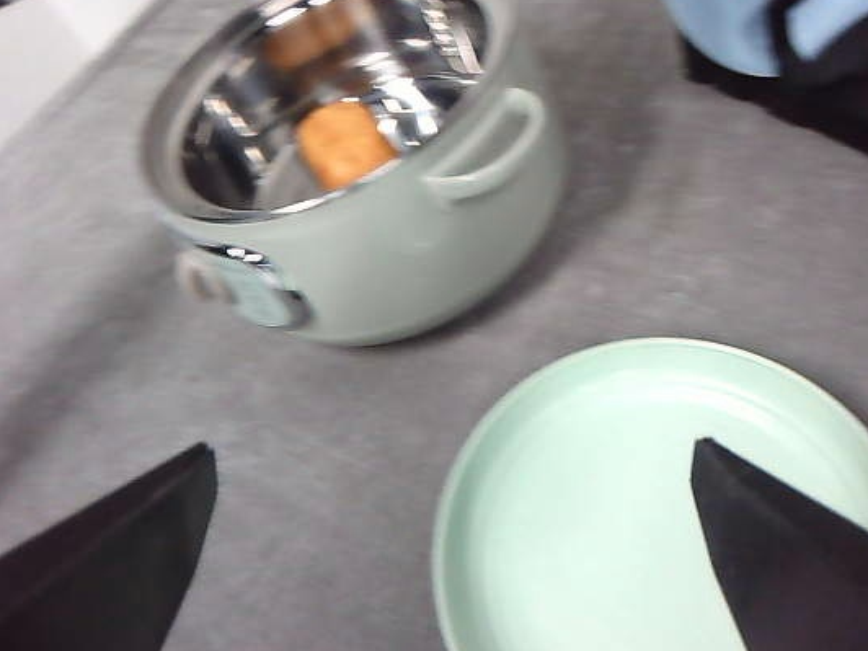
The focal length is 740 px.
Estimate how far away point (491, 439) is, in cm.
36.9
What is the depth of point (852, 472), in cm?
31.2
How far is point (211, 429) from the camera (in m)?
0.470
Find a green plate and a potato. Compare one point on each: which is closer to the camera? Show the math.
Green plate: at (677, 519), depth: about 33.1 cm
Potato: at (345, 141), depth: about 44.3 cm
Comparison: 33.1 < 44.3
Answer: green plate
